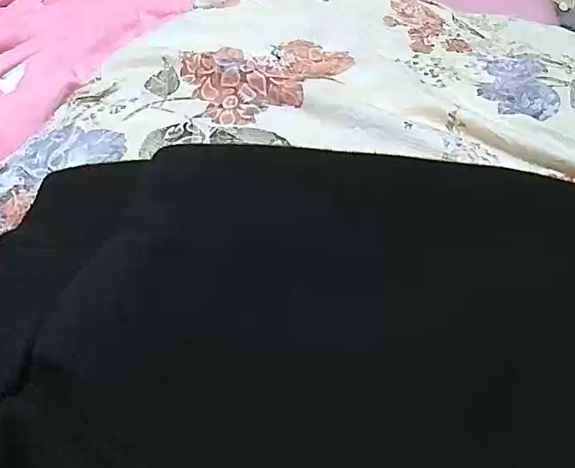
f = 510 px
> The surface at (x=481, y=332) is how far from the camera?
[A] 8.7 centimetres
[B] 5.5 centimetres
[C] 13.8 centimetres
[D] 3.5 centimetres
[C]
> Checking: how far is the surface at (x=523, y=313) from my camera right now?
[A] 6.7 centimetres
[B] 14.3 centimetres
[B]
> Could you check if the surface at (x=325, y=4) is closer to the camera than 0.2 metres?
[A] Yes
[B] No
[B]
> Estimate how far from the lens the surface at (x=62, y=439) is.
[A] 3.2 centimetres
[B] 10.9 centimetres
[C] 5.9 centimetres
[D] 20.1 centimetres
[B]
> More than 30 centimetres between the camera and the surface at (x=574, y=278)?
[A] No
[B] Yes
[A]
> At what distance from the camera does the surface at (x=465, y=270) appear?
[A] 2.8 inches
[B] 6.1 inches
[B]
